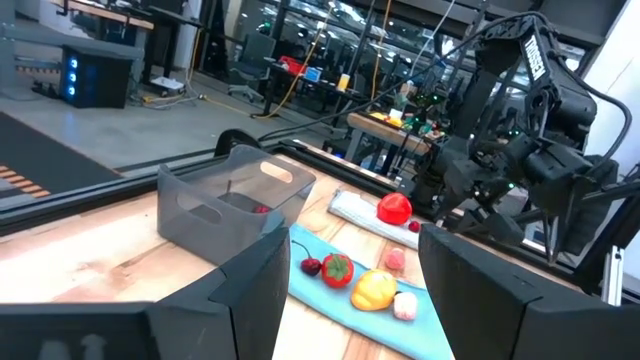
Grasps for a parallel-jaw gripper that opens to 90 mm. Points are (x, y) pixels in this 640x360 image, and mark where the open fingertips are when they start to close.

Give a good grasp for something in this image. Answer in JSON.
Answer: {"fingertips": [[356, 275], [420, 320]]}

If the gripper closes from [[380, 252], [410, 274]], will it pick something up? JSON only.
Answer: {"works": true}

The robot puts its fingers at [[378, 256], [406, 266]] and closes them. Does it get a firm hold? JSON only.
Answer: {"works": true}

